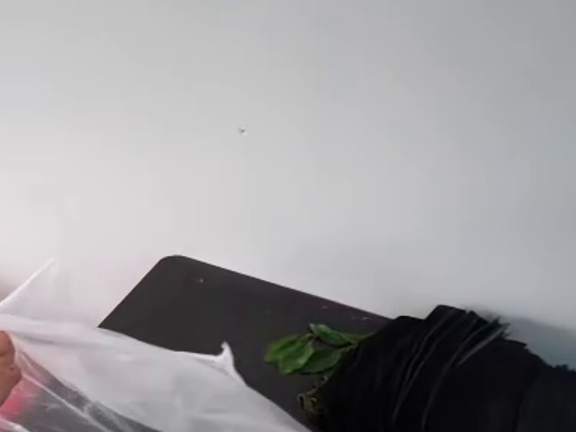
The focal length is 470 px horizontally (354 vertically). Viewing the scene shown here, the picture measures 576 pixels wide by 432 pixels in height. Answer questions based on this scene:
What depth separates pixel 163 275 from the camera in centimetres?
70.8

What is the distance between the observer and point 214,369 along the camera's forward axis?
0.43m

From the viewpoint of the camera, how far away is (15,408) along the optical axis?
42.5cm

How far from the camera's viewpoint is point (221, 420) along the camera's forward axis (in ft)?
1.34

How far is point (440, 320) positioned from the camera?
0.63 m

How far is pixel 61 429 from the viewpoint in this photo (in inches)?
17.06
